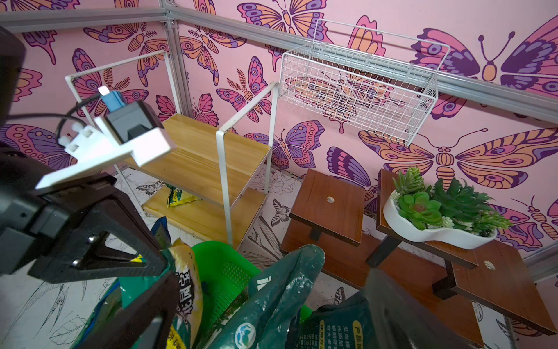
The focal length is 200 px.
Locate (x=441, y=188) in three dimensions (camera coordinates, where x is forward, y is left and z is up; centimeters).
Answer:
(30.2, -25.8, -2.5)

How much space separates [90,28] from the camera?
51.0 centimetres

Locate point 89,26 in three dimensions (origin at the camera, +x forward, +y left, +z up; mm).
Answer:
(494, 466, 341)

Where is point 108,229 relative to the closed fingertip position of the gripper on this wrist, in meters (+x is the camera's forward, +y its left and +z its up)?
(0.057, 0.130, 0.008)

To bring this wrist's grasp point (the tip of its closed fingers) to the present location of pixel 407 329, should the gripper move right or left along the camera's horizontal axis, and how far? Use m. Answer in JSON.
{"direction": "right", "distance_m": 0.049}

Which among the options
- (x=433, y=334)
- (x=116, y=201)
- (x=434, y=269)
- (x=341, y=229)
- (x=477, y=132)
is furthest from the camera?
(x=434, y=269)

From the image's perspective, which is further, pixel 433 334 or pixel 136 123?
pixel 136 123

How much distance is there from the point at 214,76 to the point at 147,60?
0.714 feet

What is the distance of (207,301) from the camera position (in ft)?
1.404

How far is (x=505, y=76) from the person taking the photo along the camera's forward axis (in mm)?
372

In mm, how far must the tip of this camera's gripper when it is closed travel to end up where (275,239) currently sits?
471

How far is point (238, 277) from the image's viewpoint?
42.3 centimetres

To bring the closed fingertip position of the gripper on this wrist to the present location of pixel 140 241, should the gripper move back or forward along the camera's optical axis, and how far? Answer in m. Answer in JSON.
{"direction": "forward", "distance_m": 0.070}

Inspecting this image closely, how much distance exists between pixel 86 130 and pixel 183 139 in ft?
1.029

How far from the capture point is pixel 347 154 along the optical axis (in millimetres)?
613

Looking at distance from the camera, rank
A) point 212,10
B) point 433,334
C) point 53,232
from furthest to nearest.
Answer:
point 212,10, point 53,232, point 433,334

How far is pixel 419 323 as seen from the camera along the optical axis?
0.067 meters

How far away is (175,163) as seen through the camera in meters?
0.414

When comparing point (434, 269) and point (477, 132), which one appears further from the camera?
point (434, 269)

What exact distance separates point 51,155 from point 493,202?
3.845 ft

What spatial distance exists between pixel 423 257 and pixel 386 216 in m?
0.355

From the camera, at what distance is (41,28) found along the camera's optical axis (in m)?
0.430

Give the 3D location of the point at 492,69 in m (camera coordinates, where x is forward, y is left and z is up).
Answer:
(0.375, -0.419, 0.181)

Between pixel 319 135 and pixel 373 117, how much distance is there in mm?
159

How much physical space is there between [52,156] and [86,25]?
34.3 centimetres

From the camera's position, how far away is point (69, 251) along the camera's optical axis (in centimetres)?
14.7

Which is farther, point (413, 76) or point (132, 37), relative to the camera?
point (132, 37)
